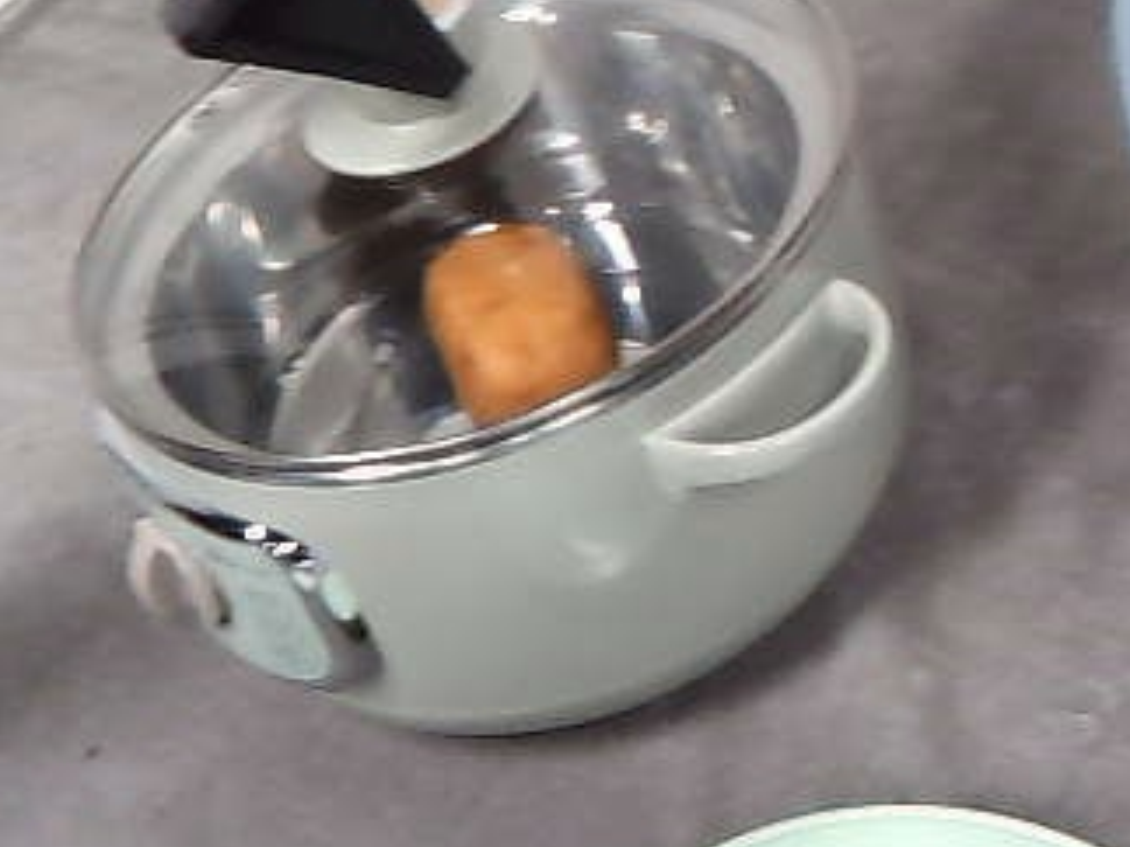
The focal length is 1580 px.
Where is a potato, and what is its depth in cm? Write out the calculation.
Location: (519, 323)
Edge pixels: (438, 345), (595, 284)
Size in pixels = √((595 - 438)² + (345 - 284)²) = 168 px
Real size ≈ 5.3 cm
Depth = focal length × real size / size in pixels = 1580 × 5.3 / 168 = 49.8 cm
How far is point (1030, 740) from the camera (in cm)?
45.0
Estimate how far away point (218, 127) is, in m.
0.521
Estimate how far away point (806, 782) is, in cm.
46.2
